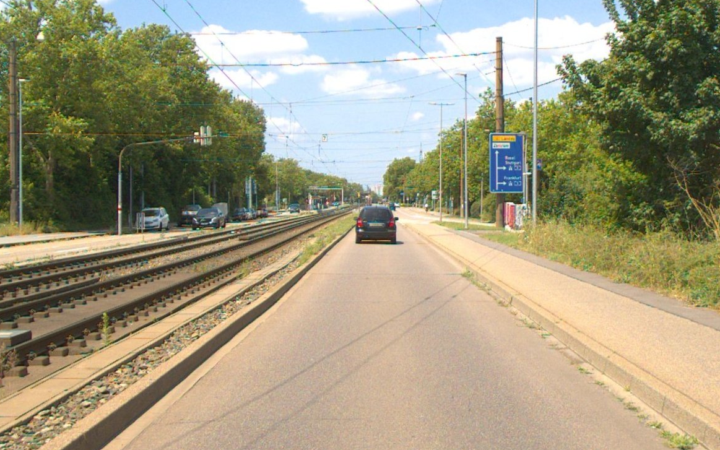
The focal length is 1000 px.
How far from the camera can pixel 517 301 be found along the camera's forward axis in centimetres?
1656

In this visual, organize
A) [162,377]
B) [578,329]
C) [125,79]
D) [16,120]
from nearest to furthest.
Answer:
[162,377] → [578,329] → [16,120] → [125,79]

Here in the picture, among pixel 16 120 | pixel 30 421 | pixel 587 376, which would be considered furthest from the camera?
pixel 16 120

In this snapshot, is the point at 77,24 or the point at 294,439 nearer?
the point at 294,439

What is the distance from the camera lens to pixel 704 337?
10.6 metres

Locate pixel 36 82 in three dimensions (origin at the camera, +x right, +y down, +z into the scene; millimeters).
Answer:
(-22227, -9381, 69521)

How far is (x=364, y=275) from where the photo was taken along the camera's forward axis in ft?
76.1

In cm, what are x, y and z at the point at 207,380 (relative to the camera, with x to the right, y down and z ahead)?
(-138, 135, 914)

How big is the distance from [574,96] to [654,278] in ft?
17.8

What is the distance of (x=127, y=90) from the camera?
7476 centimetres

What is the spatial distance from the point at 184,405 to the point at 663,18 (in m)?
14.2

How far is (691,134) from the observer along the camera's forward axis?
18.0 meters

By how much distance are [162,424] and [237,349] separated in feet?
12.8

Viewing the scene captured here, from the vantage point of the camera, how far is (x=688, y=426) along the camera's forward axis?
719cm

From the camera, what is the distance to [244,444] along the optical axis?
21.7ft

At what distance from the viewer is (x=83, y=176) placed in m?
72.7

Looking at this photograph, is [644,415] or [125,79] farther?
[125,79]

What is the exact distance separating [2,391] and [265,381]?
7.68ft

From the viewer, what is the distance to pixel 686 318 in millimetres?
12257

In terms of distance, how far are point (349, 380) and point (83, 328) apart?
14.3 feet

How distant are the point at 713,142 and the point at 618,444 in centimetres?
1338

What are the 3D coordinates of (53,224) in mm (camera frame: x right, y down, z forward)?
(-19601, -60, 64867)
